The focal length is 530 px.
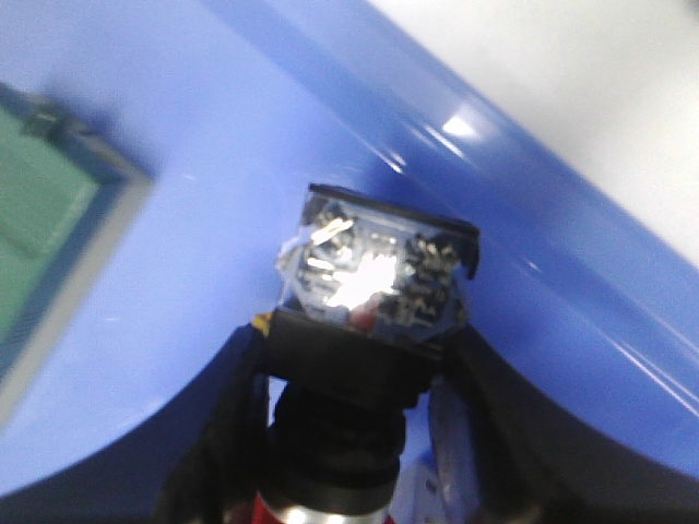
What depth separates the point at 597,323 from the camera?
0.478 feet

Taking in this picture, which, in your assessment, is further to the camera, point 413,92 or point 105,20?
point 105,20

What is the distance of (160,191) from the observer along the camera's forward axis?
0.168 meters

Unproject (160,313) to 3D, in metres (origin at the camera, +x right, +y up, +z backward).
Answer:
(-0.062, -0.025, -0.175)

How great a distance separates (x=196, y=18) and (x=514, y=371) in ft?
0.433

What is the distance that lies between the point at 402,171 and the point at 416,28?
0.130ft

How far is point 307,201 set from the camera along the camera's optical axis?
111mm

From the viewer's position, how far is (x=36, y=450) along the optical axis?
192 mm

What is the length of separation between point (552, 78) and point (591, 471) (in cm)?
11.1

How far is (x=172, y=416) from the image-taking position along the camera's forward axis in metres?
0.080

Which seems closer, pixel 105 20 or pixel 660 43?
pixel 660 43

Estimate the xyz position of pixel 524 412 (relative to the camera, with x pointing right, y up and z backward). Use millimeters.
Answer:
(26, -26, -80)

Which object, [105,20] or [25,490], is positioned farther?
[105,20]

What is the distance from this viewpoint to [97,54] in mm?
166

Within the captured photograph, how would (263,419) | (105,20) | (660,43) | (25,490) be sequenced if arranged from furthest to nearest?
(105,20), (660,43), (263,419), (25,490)

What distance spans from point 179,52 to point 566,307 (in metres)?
0.134

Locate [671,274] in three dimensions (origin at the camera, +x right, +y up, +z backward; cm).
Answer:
(7.5, -0.9, -12.6)

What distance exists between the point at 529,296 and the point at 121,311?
129 millimetres

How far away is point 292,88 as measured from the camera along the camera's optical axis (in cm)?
15.6

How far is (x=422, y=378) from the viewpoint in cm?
10.4

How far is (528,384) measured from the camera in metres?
0.090

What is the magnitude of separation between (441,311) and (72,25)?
0.471 ft

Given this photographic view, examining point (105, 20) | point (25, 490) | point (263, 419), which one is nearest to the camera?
point (25, 490)
